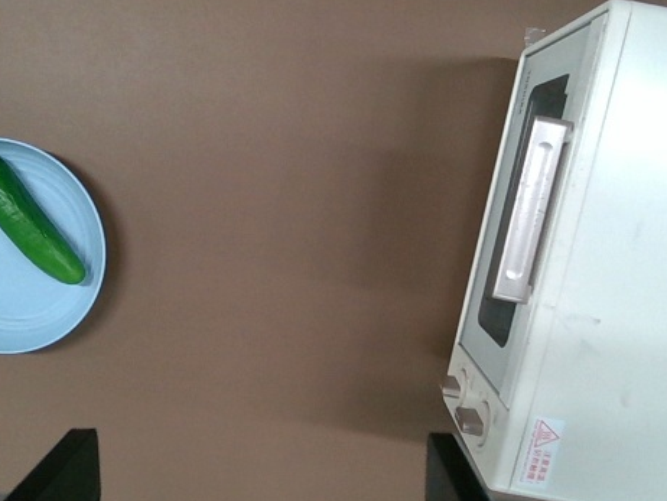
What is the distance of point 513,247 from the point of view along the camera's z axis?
1.349ft

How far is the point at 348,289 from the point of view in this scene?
23.76 inches

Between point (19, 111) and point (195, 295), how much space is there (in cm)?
26.6

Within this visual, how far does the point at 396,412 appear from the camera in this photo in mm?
627

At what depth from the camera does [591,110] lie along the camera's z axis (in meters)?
0.376

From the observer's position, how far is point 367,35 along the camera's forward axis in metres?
0.564

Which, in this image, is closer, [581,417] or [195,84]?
[581,417]

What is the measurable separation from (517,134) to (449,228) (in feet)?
0.403

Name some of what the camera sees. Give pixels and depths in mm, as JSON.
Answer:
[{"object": "door", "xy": [519, 220], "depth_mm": 406}]

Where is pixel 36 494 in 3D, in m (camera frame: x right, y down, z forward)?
(-0.057, 0.047, 0.104)

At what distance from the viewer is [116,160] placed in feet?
1.881

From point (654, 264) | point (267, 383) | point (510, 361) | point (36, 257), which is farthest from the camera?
point (267, 383)

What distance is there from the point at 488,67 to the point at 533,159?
21.6 cm

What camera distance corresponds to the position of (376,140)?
1.904 ft

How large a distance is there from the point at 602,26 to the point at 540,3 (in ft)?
0.717

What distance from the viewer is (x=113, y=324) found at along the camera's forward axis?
1.969 ft

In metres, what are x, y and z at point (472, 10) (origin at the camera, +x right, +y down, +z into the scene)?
(0.140, -0.243, 0.563)

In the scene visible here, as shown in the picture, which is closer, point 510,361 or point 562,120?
point 562,120
